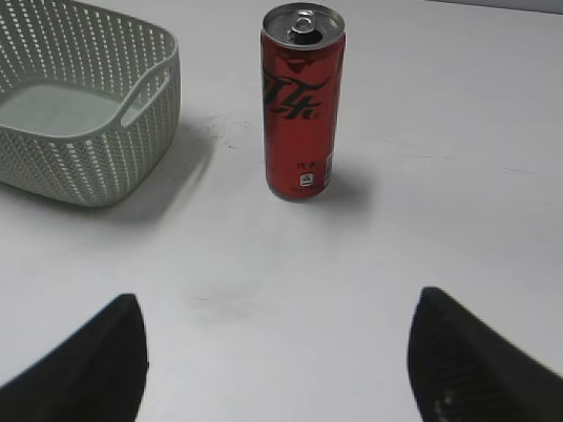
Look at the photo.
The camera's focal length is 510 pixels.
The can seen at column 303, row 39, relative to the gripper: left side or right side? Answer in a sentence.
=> Relative to my fingers, the can seen at column 303, row 39 is on my right.
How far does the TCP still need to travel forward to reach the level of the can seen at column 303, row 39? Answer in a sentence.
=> Along where the gripper points, the separation between its tips and the can seen at column 303, row 39 is 24.1 centimeters.
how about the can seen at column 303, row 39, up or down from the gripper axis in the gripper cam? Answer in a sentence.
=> To point right at the can seen at column 303, row 39, the image-frame shift for the gripper is up.
